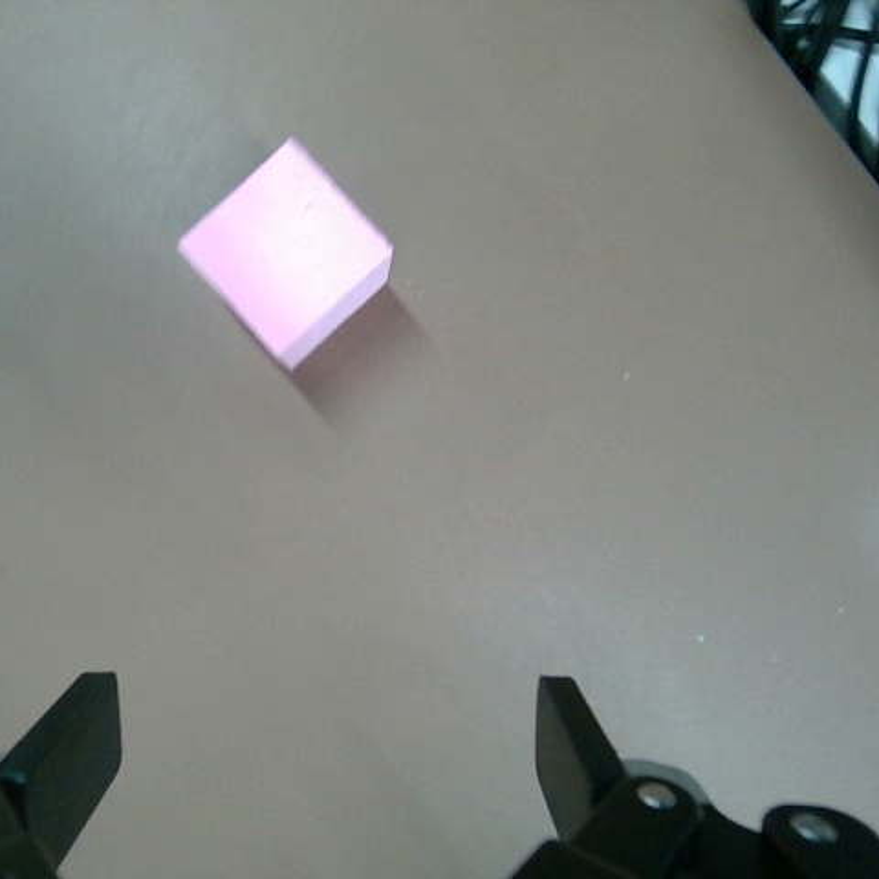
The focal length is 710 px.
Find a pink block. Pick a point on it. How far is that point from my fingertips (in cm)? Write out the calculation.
Where the fingertips would meet: at (327, 715), depth: about 16.4 cm
Pink block: at (286, 248), depth: about 27.9 cm
Ahead = object depth - fingertip depth = 27.9 - 16.4 = 11.5 cm
Right of the fingertips: about -2.3 cm
Down from the fingertips: about -14.1 cm
Straight-line distance = sqrt(ahead^2 + right^2 + down^2) = sqrt(11.5^2 + (-2.3)^2 + (-14.1)^2) = 18.3 cm
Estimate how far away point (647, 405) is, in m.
0.340
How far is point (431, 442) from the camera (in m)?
0.339
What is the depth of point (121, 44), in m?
0.337
